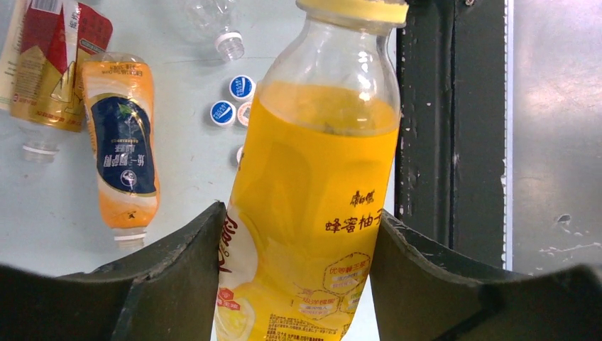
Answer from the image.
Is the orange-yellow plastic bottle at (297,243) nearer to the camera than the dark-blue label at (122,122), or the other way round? orange-yellow plastic bottle
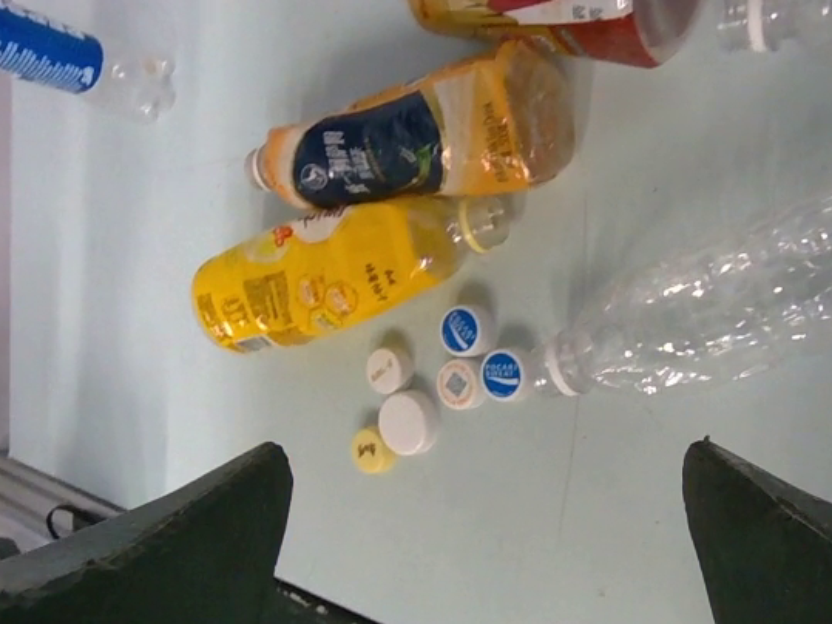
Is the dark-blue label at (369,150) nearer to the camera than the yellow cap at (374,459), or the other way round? dark-blue label
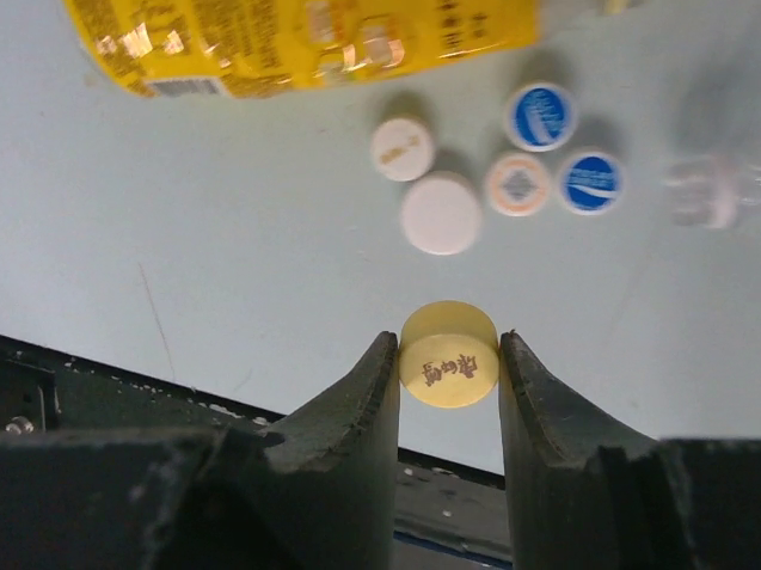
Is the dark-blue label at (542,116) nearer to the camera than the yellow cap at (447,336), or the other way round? yellow cap
